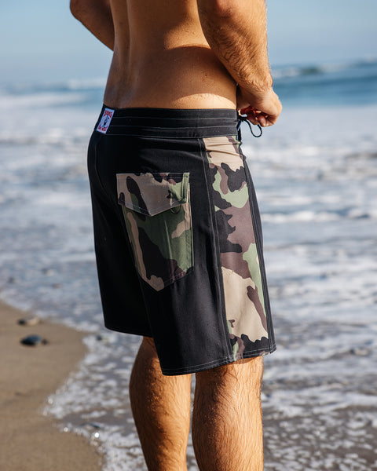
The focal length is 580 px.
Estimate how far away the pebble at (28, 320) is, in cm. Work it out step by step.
Endpoints: (17, 323), (39, 319)
Actual span ≈ 13.9 cm
Span in the image = √((39 - 17)² + (323 - 319)²) = 22 px
Depth = focal length · actual span / span in the image = 580 · 13.9 / 22 = 366.5 cm
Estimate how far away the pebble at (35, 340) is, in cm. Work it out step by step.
Endpoints: (20, 342), (47, 341)
Actual span ≈ 15.9 cm
Span in the image = √((47 - 20)² + (342 - 341)²) = 27 px
Depth = focal length · actual span / span in the image = 580 · 15.9 / 27 = 341.6 cm
